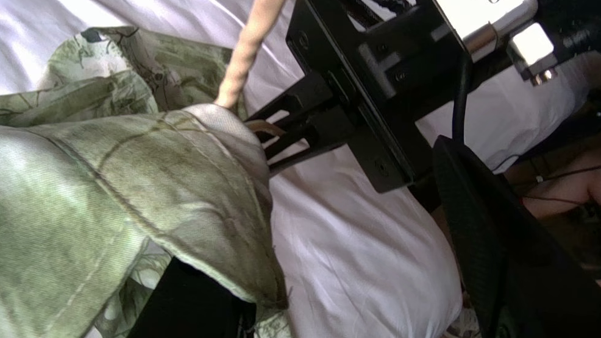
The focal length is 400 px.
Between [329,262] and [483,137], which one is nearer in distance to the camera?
[329,262]

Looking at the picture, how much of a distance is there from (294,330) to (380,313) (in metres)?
0.109

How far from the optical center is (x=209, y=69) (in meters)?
0.472

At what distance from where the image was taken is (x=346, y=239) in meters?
0.473

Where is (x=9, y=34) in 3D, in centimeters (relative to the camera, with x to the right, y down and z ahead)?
(-27.2, -12.6, 37.9)

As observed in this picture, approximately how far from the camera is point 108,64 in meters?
0.384

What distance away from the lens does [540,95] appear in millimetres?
891

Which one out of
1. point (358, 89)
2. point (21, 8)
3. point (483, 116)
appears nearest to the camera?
point (358, 89)

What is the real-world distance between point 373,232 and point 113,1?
41.0 cm

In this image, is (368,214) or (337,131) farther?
(368,214)

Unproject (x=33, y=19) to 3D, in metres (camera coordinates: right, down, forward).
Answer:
(-0.260, -0.146, 0.393)

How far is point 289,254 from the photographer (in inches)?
17.67

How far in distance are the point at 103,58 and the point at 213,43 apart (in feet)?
0.492

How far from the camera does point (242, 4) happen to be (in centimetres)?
54.9

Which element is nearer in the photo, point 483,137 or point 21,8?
point 21,8

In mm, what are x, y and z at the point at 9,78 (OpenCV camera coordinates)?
(-265, -82, 368)

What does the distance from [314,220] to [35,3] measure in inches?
14.50

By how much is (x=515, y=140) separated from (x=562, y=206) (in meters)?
0.484

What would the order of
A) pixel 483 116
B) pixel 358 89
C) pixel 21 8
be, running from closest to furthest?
pixel 358 89 < pixel 21 8 < pixel 483 116

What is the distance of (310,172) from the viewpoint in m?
0.500

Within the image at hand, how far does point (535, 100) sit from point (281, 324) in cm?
80.9

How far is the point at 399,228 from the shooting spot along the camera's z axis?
1.694 feet

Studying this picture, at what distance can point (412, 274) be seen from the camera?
499mm
